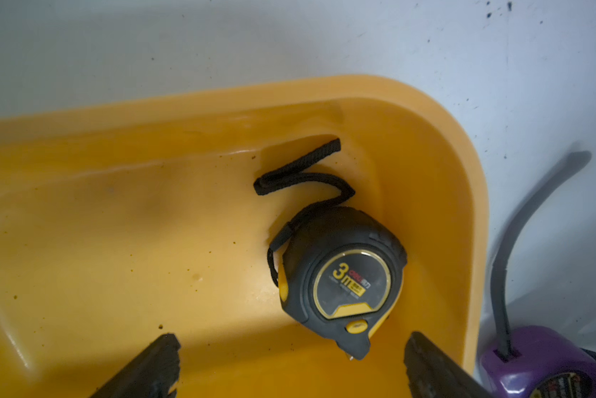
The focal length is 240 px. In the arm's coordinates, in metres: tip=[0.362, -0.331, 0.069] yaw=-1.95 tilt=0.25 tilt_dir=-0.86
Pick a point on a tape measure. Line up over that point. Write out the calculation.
Tape measure: pixel (343, 283)
Going straight down, the gripper lands at: (287, 305)
Offset right in the picture ≈ 0.027 m
Offset up in the picture ≈ 0.011 m
Picture right, in the arm's axes = (cos(yaw), sin(yaw)) = (cos(-1.95), sin(-1.95)) = (-0.370, -0.929)
Picture up, in the arm's axes = (-sin(yaw), cos(yaw)) = (0.929, -0.370)
Move = offset right * picture right + offset up * picture up = 0.027 * (-0.370, -0.929) + 0.011 * (0.929, -0.370) = (0.000, -0.029) m
Goal = tip + move = (0.362, -0.331) + (0.000, -0.029) = (0.362, -0.360) m
Length of the move = sqrt(0.000^2 + (-0.029)^2) = 0.029 m
Lined up before moving (within 0.02 m)? 0.029 >= 0.02, so no
